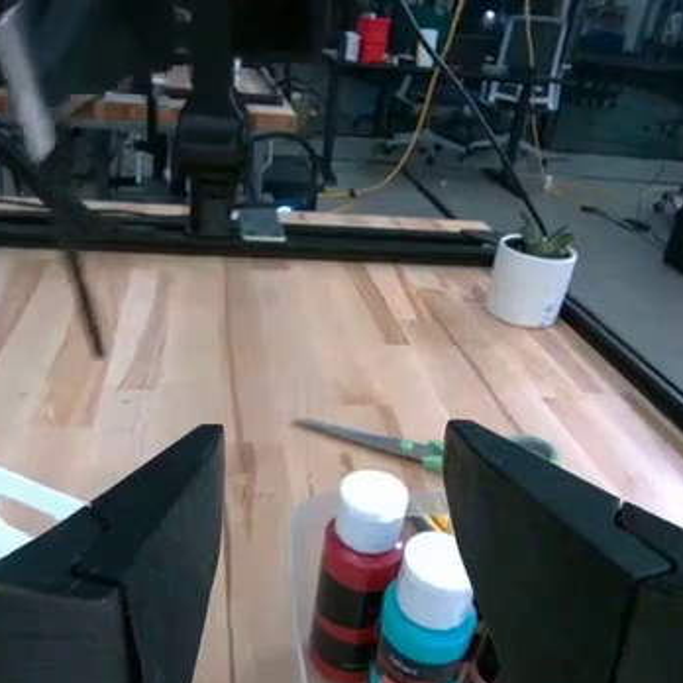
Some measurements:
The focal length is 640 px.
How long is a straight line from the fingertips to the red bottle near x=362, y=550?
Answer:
149 millimeters.
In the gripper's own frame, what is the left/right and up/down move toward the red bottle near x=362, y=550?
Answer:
Right by 17 millimeters; down by 103 millimeters.
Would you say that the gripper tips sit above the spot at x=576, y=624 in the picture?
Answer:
Yes.
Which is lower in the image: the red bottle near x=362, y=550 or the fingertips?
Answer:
The red bottle near x=362, y=550.
